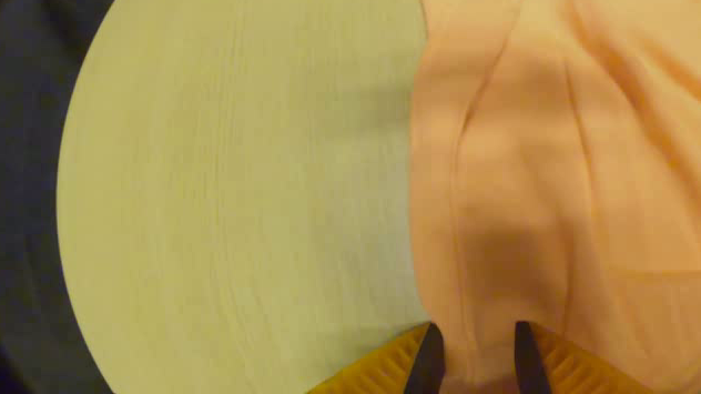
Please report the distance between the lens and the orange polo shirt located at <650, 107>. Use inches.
Depth: 4.4 in.
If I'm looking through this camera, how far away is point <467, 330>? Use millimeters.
Around 133 mm.
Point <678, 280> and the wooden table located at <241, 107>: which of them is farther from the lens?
The wooden table located at <241, 107>.
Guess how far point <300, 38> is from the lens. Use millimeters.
The camera is 191 mm from point <300, 38>.
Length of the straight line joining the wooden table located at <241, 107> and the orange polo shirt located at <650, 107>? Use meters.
Approximately 0.216 m.
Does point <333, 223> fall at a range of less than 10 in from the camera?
yes
